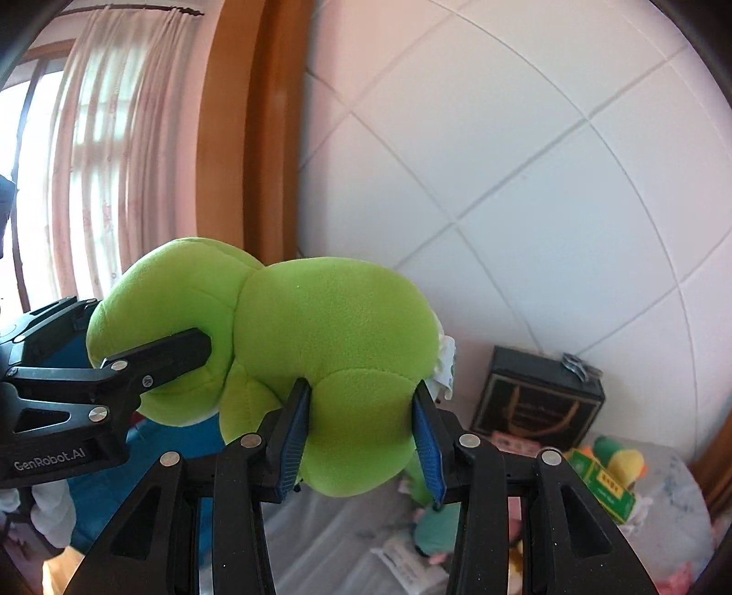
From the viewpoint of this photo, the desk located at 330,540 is 34.4 centimetres away.
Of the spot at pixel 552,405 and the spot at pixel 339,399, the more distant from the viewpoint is the spot at pixel 552,405.
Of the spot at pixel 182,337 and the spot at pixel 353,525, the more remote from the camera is the spot at pixel 353,525.
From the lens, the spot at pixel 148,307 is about 11.0 centimetres away.
